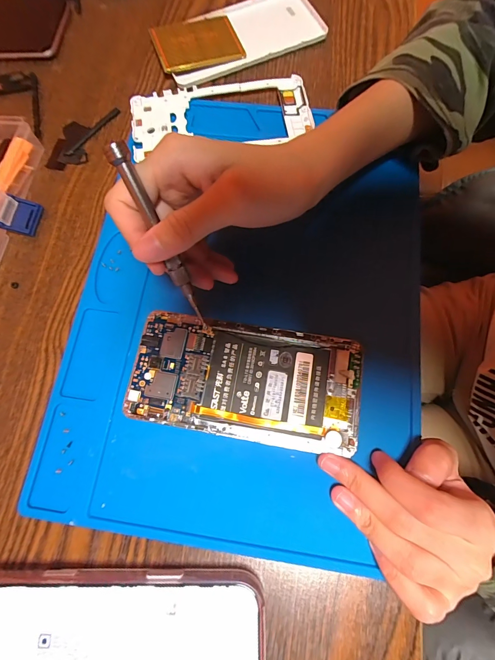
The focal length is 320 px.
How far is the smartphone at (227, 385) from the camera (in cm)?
19.7
